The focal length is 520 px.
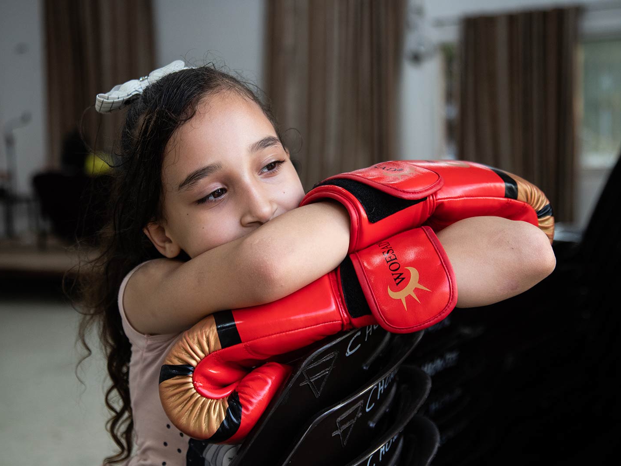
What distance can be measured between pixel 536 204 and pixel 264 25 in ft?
17.3

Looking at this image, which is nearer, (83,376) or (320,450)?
(320,450)

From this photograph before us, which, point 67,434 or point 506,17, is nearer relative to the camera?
point 67,434

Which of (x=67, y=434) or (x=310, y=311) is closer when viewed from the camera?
(x=310, y=311)

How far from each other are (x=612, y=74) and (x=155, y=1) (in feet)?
15.3

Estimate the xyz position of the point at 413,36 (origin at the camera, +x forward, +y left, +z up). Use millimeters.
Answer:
(4887, -961, 1835)

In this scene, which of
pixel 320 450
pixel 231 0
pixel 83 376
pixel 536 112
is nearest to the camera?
pixel 320 450

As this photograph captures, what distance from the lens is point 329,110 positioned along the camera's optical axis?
5077 millimetres

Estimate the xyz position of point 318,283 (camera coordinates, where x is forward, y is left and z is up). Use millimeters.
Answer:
(435, -7, -42)

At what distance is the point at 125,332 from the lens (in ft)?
2.05

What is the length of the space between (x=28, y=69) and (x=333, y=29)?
3651 millimetres

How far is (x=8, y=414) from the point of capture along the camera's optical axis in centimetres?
185

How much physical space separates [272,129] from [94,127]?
5.66 metres

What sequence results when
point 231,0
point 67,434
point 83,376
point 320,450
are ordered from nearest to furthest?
point 320,450 < point 67,434 < point 83,376 < point 231,0

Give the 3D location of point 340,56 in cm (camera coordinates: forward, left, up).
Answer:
(502, -29, 169)

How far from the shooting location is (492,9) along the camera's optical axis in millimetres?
4674

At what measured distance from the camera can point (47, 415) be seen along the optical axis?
186 cm

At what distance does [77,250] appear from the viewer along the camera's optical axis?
2.64 feet

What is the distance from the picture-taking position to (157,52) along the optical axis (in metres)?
5.74

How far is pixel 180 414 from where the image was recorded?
41 centimetres

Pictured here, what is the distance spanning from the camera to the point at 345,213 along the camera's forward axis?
1.46 feet

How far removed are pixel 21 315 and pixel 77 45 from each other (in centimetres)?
389

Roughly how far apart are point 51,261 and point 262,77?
2.83 meters
